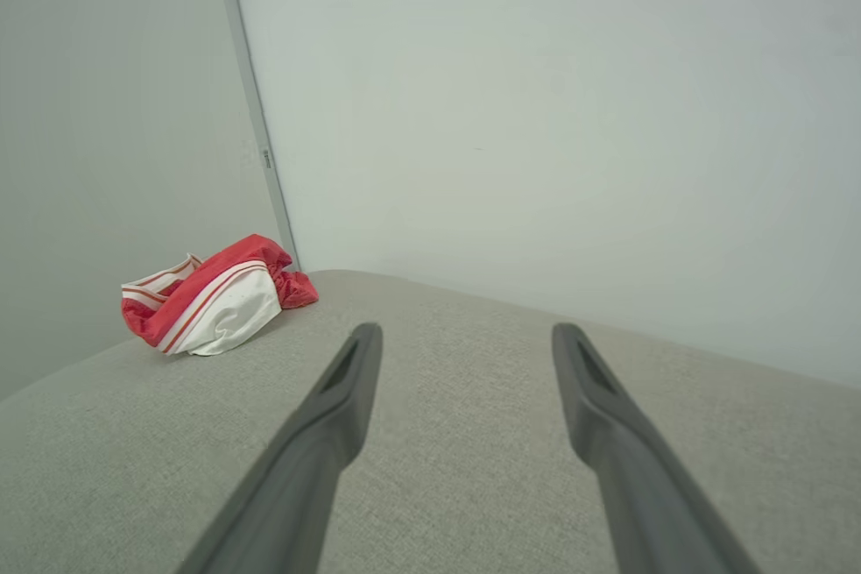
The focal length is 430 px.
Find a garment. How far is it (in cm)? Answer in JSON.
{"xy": [201, 305], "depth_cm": 46.0}
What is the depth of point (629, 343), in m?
0.42
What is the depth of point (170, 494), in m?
0.28
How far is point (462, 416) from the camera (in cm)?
31.7
